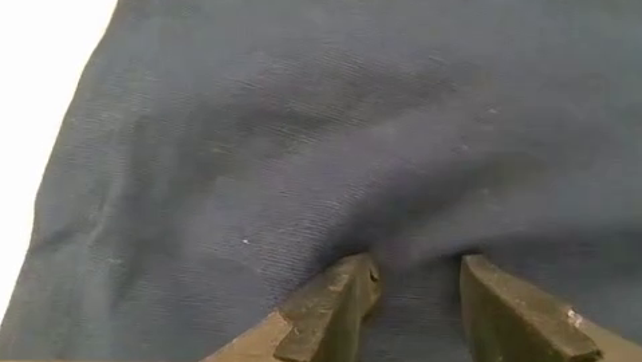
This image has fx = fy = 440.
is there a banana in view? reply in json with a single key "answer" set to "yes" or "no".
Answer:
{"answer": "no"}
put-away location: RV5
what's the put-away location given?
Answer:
RV5
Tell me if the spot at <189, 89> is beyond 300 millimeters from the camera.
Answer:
Nope.
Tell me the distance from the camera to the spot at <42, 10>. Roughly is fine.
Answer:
About 134 millimeters.
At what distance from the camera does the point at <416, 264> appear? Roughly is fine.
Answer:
About 118 millimeters.
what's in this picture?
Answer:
a close-up of wrinkled dark bluish-grey fabric on a white surface, with two worn brownish gripper fingers reaching in from the bottom.
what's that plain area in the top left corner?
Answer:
a bright white surface
